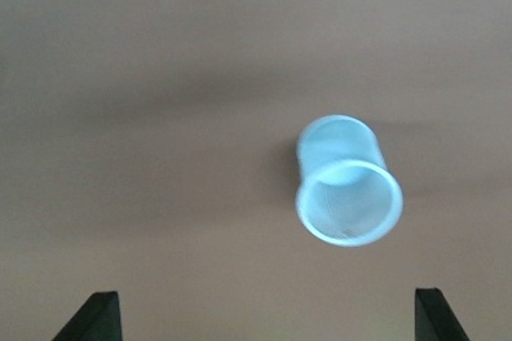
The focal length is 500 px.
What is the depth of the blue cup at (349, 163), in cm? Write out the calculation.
Real span ≈ 12.9 cm
Edge pixels: (349, 116), (349, 246)
Span in the image = 246 - 116 = 130 px
Depth = focal length · real span / span in the image = 500 · 12.9 / 130 = 49.6 cm
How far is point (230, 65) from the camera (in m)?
0.488
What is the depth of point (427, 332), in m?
0.136
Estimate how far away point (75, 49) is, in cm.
47.5
